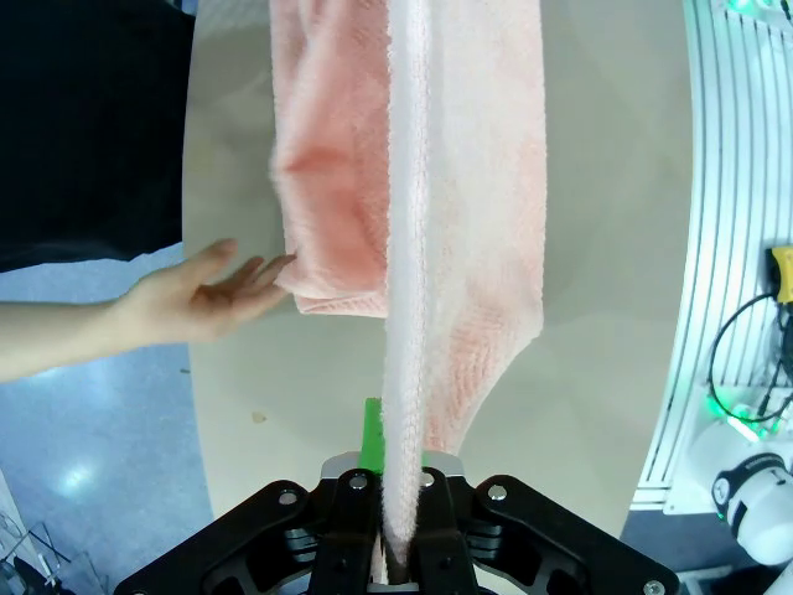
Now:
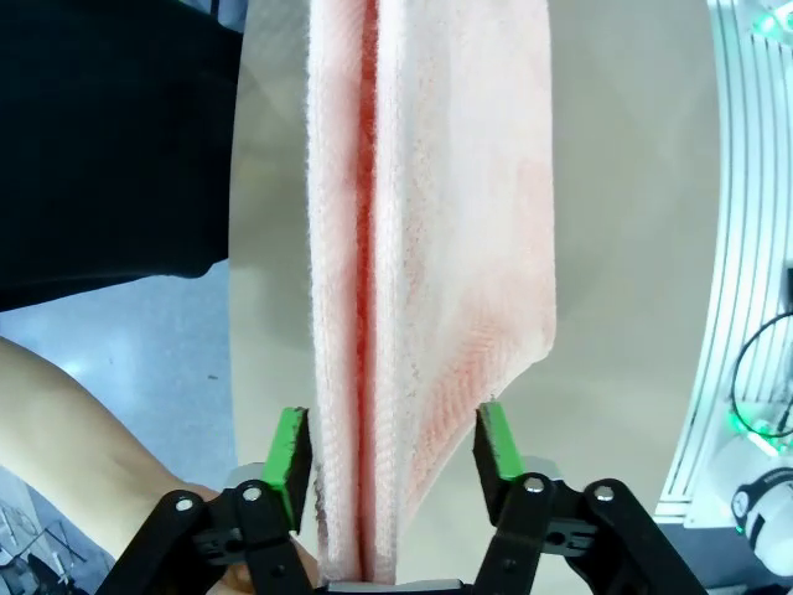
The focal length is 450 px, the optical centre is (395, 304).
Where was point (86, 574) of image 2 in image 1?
[72, 575]
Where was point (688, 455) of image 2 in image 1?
[665, 441]
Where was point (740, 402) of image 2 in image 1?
[718, 386]
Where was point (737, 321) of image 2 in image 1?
[714, 303]
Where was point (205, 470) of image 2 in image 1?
[182, 465]
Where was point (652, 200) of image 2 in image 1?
[621, 177]
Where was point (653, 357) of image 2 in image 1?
[625, 341]
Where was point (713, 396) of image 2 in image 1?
[690, 379]
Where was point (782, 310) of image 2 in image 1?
[760, 291]
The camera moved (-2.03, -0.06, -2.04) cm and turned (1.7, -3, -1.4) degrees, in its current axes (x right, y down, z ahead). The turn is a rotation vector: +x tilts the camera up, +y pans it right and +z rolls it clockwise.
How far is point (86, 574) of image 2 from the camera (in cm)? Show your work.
In image 1: (72, 575)
Lens distortion: too large to triangulate
Depth ≈ 225.1 cm
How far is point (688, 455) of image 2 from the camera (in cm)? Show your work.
In image 1: (665, 441)
Lens distortion: too large to triangulate
Depth ≈ 59.5 cm
